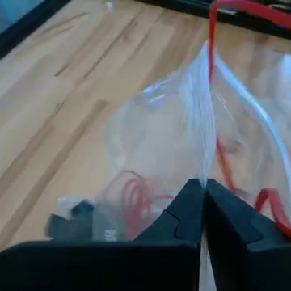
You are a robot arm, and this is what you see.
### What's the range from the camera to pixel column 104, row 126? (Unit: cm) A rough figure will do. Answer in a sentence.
The range from the camera to pixel column 104, row 126 is 36 cm.

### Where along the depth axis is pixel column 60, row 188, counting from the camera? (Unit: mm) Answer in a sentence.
Measured from the camera, pixel column 60, row 188 is 312 mm away.

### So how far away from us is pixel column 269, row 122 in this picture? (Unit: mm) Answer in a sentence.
Along the camera's viewing axis, pixel column 269, row 122 is 362 mm out.

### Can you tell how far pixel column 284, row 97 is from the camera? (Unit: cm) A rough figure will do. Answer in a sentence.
Along the camera's viewing axis, pixel column 284, row 97 is 39 cm out.

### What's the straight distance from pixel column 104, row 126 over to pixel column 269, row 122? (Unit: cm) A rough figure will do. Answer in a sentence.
Measured in 3D, the distance from pixel column 104, row 126 to pixel column 269, row 122 is 23 cm.

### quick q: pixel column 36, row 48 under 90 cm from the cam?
yep

